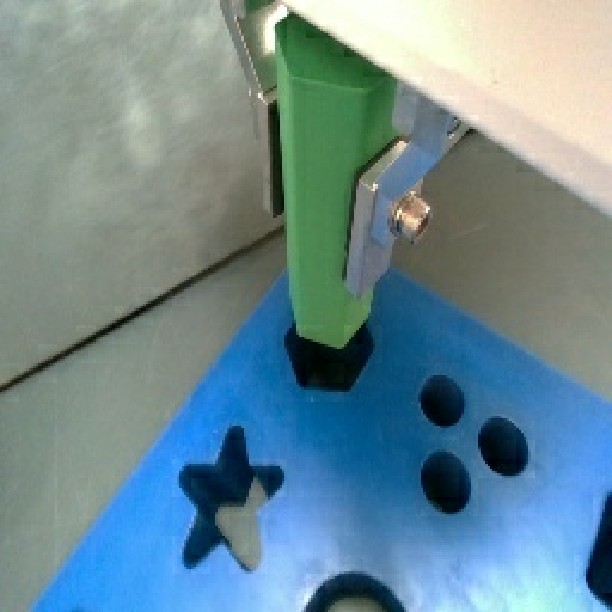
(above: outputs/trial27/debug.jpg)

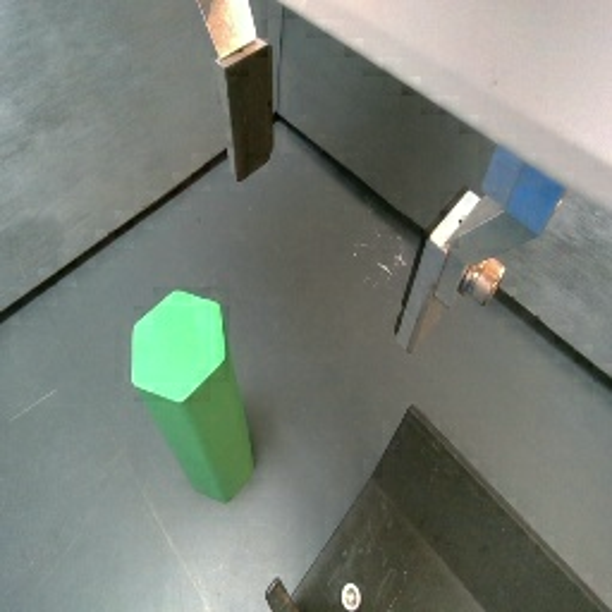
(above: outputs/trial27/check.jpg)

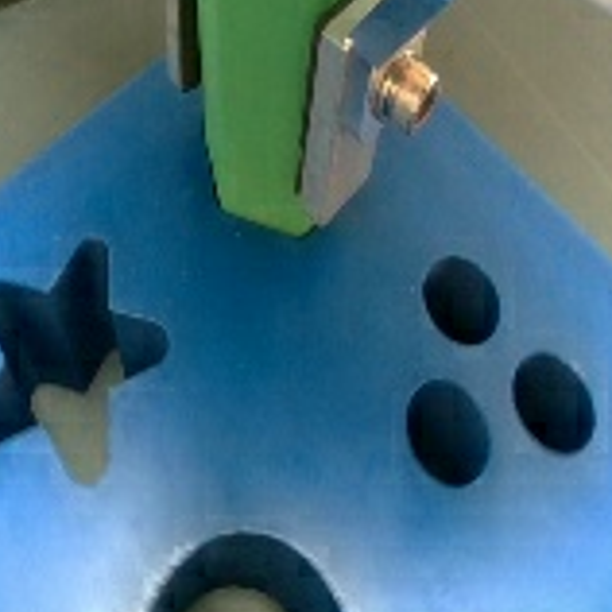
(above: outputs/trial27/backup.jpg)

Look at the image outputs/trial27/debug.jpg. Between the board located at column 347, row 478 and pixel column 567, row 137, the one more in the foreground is pixel column 567, row 137.
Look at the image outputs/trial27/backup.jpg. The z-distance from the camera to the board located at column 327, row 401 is 14.2 cm.
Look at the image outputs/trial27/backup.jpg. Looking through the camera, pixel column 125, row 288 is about 14.6 cm away.
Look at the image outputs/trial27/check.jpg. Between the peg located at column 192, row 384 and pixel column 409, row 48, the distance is 11.1 cm.
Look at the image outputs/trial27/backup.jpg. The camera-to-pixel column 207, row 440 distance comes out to 13.3 cm.
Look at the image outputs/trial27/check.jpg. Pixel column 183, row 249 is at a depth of 31.0 cm.
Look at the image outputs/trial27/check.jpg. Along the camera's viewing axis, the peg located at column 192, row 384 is 14.1 cm out.
